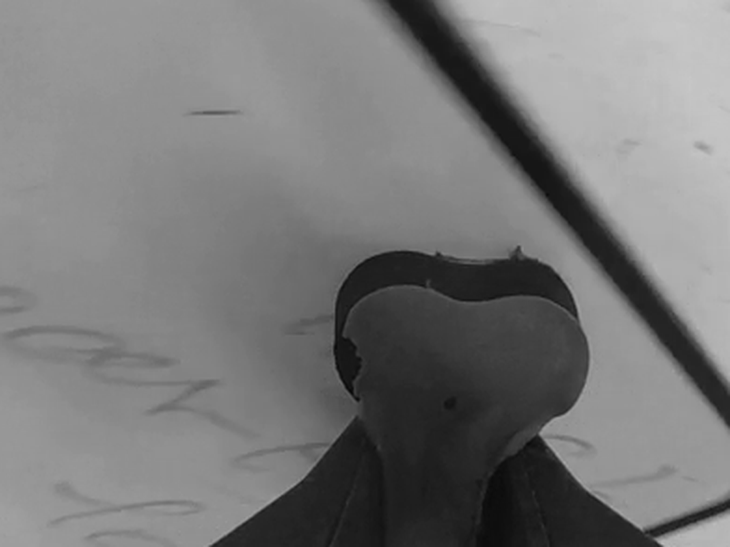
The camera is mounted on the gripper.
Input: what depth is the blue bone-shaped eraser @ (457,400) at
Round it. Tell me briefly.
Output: Maybe 12 centimeters.
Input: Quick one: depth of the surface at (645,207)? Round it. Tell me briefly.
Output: Approximately 27 centimeters.
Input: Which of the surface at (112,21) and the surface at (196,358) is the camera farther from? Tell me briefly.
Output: It's the surface at (196,358).
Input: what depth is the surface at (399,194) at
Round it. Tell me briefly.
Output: The depth is 12 centimeters.
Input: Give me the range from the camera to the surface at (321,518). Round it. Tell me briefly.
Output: About 9 centimeters from the camera.
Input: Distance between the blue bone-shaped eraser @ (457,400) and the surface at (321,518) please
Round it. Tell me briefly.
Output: Roughly 3 centimeters in a straight line.
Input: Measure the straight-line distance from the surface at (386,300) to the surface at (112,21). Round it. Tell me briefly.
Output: My estimate is 5 centimeters.
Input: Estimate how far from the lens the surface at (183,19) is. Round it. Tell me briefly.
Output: Around 10 centimeters.
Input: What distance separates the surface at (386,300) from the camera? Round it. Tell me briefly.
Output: About 12 centimeters from the camera.
